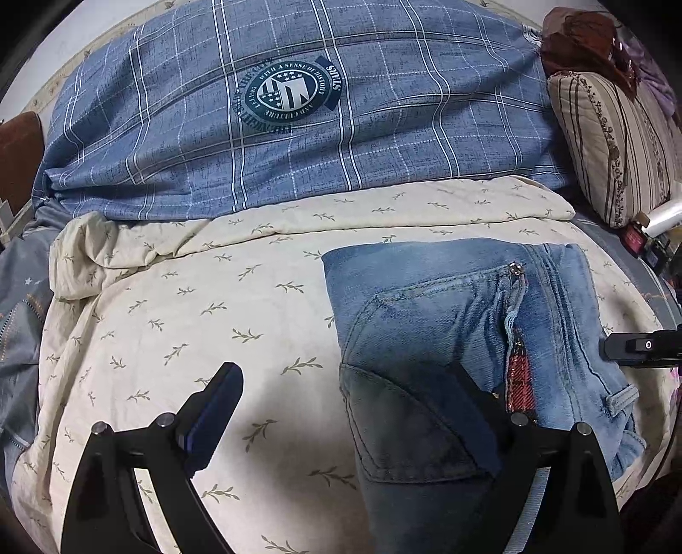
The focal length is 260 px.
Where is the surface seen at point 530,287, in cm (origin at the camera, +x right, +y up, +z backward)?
(11.7, 0.4, -13.0)

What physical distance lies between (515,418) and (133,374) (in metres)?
0.26

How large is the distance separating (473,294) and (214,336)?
18.9cm

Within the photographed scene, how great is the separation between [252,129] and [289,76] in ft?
0.33

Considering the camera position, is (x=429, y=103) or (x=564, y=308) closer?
(x=564, y=308)

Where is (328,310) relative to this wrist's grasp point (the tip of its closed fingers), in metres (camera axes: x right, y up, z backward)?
(-0.008, 0.022, -0.071)

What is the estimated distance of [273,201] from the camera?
32.4 cm

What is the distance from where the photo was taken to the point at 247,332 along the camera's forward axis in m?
0.19

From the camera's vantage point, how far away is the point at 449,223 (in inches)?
10.99

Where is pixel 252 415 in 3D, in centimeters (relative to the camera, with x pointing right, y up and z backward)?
(-5.5, -7.8, -14.7)

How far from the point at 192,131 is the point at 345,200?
23.5cm

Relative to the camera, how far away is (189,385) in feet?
0.53

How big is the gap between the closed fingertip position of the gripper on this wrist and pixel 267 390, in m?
0.06

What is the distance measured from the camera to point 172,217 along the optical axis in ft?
1.00

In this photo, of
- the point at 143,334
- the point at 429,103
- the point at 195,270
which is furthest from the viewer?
the point at 429,103

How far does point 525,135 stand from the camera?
331mm

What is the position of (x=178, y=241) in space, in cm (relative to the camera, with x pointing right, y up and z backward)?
(-20.8, 6.6, -28.6)

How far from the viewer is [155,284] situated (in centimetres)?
24.7

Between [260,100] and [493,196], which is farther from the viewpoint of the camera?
[493,196]

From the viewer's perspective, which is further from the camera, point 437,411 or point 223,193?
point 223,193

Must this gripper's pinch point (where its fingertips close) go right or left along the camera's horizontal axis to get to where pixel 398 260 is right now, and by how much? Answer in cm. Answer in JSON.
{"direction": "right", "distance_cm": 3.6}

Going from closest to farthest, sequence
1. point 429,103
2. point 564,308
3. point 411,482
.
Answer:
point 411,482 → point 564,308 → point 429,103

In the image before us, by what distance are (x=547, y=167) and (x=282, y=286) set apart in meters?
0.56

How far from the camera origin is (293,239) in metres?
0.27

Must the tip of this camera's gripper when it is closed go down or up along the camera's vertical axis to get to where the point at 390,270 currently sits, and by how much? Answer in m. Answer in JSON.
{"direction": "up", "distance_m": 0.048}

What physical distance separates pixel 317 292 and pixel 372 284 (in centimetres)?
7.4

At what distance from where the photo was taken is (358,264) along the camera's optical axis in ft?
0.54
